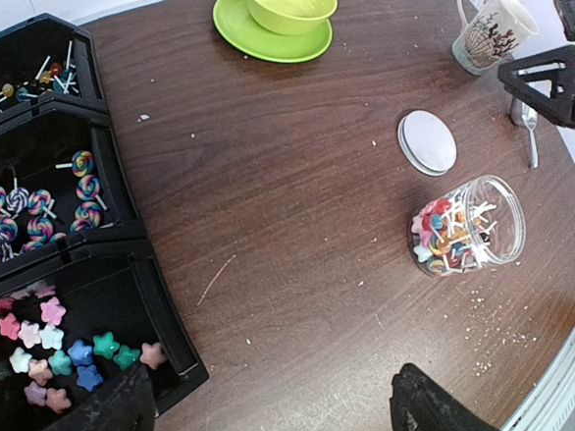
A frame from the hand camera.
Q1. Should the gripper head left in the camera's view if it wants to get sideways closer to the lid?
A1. no

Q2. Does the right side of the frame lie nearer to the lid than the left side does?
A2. yes

